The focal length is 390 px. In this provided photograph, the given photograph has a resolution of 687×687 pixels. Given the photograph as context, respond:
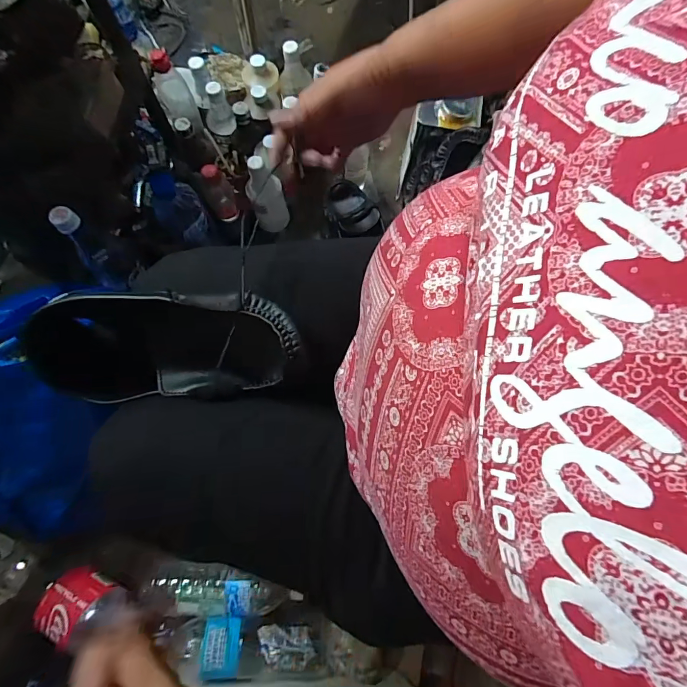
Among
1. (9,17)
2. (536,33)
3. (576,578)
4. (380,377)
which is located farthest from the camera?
(9,17)

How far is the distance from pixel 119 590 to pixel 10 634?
0.170 metres

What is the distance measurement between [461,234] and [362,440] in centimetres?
13.2

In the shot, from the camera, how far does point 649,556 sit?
0.332 ft

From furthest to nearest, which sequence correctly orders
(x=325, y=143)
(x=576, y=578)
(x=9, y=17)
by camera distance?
1. (x=9, y=17)
2. (x=325, y=143)
3. (x=576, y=578)

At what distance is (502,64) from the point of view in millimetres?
329

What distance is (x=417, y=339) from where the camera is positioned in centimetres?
20.7

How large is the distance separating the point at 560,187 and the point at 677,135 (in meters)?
0.032

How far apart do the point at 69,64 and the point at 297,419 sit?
649 millimetres

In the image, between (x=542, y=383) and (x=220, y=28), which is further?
(x=220, y=28)

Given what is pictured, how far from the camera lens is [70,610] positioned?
1.827 ft

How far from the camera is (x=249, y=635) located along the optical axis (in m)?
0.626

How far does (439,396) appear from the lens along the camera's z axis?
0.193m

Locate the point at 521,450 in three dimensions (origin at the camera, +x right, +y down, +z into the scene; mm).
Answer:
(59, 35, 129)

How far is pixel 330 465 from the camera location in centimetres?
32.0

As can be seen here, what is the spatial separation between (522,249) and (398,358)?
8.9 centimetres

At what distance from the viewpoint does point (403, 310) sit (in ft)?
0.716

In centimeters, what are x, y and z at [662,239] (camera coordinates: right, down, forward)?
(9.3, -3.0, 11.4)

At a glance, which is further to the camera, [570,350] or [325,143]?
[325,143]

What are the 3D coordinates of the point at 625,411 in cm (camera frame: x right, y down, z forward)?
(7.9, 1.9, 11.0)

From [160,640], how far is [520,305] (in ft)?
2.510

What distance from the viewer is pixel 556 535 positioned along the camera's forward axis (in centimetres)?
11.6
